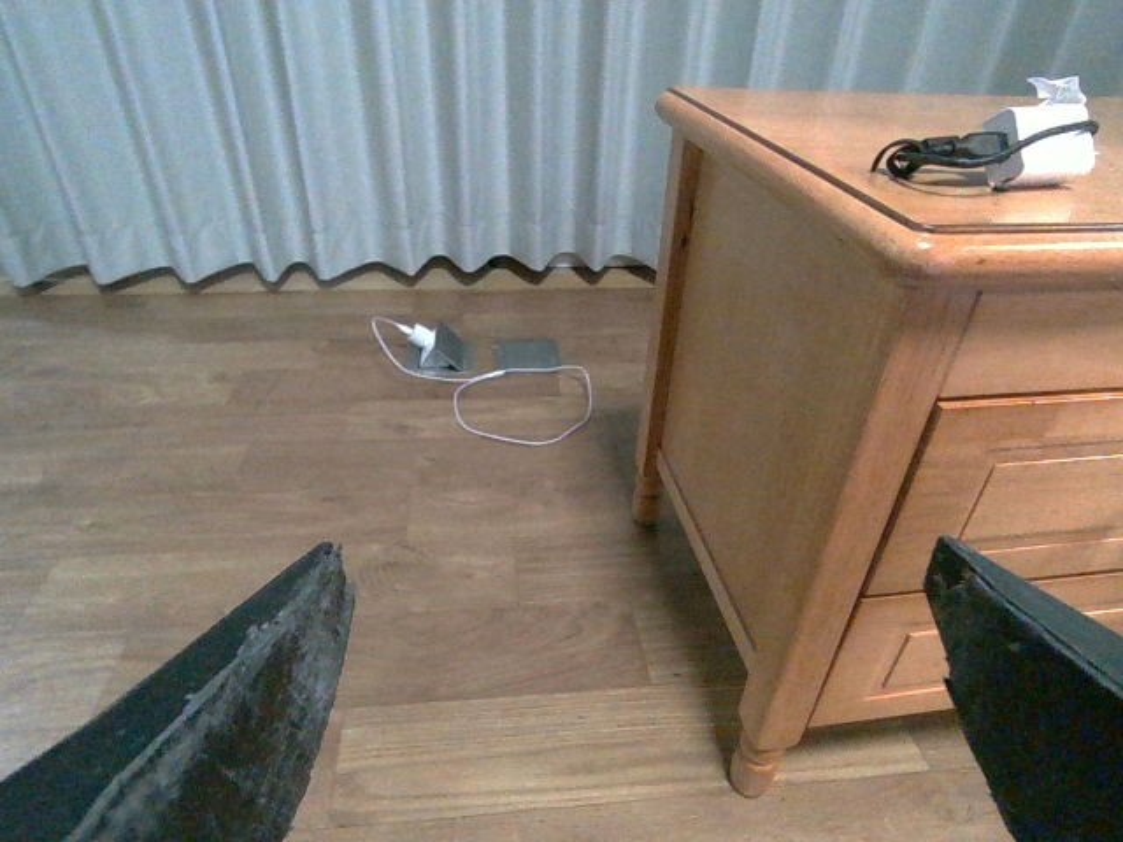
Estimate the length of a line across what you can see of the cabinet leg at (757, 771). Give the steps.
Physical span: about 3.6 cm
Edge pixels: (732, 760), (772, 777)
Span in the image = sqrt((772 - 732)^2 + (777 - 760)^2) = 43 px
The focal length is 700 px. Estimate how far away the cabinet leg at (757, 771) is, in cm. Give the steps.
Distance from the camera = focal length * physical span / span in the image = 700 * 3.6 / 43 = 58.6 cm
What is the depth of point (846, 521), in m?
0.42
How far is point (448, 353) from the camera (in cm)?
134.4
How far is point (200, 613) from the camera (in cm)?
80.2
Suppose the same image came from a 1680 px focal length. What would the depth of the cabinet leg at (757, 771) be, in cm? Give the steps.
Distance from the camera = focal length * physical span / span in the image = 1680 * 3.6 / 43 = 140.7 cm
